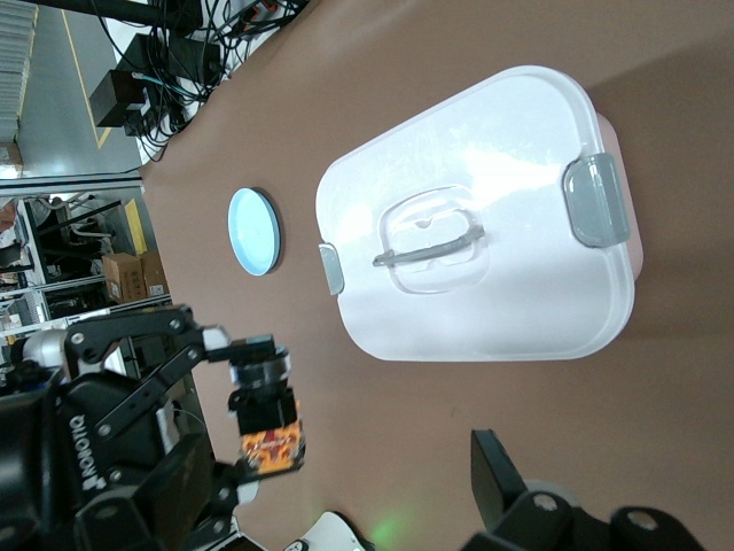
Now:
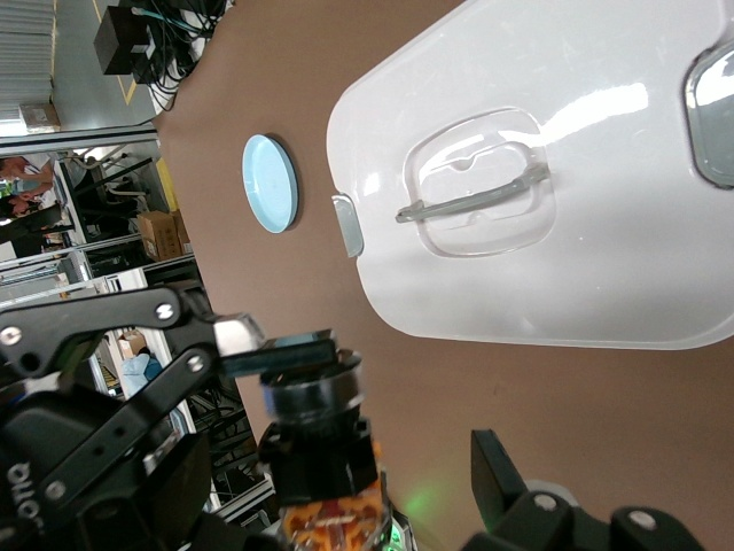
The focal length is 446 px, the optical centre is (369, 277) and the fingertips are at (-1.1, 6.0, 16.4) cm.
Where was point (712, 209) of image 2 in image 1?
[585, 260]
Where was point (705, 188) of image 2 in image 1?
[580, 247]
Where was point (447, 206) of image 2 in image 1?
[412, 254]
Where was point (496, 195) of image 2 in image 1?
[447, 247]
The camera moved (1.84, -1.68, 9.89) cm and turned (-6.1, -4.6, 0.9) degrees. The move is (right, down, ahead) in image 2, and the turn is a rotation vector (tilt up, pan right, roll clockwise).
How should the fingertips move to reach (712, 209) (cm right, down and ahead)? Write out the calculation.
Match in image 1: (585, 260)
Lens distortion: small
Corrected for the turn = (585, 260) rotated by (6.1, 4.6, -0.9) degrees = (633, 206)
Shift in x = 633 - 712 = -79 px
Pixels from centre = 633 - 369 = 264 px
Depth = (focal length × move right - pixels from centre × move ahead) / shift = (446 × 1.84 - 264 × 9.89) / (-79) = (820.64 - 2610.96) / (-79) = -1790.32 / (-79) = 22.7 cm
Right of the camera ≈ 17.7 cm
Down from the camera ≈ -3.5 cm
From the fingertips = (right, down, depth) - fingertips = (17.7, -3.5, 22.7) - (-1.1, 6.0, 16.4) = (18.8, -9.5, 6.3) cm
If I closed now, would that point be between the fingertips? no
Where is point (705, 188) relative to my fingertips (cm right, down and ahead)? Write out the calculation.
Match in image 1: (580, 247)
Lens distortion: small
Corrected for the turn = (580, 247) rotated by (6.1, 4.6, -0.9) degrees = (628, 193)
Shift in x = 628 - 705 = -77 px
Pixels from centre = 628 - 369 = 259 px
Depth = (focal length × move right - pixels from centre × move ahead) / shift = (446 × 1.84 - 259 × 9.89) / (-77) = (820.64 - 2561.51) / (-77) = -1740.87 / (-77) = 22.6 cm
Right of the camera ≈ 17.3 cm
Down from the camera ≈ -4.6 cm
From the fingertips = (right, down, depth) - fingertips = (17.3, -4.6, 22.6) - (-1.1, 6.0, 16.4) = (18.4, -10.6, 6.2) cm
If I closed now, would that point be between the fingertips? no
